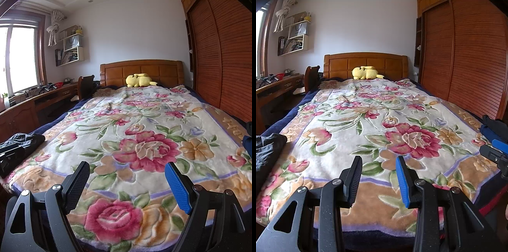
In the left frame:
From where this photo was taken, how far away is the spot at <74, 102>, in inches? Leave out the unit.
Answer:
66.4
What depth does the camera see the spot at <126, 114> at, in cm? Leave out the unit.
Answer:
86.1
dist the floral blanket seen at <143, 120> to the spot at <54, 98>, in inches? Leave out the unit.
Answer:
55.3
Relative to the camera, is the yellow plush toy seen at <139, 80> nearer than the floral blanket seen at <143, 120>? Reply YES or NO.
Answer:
NO
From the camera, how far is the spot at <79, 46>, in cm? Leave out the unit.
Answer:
172.4
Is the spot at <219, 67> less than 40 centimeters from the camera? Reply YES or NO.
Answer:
NO
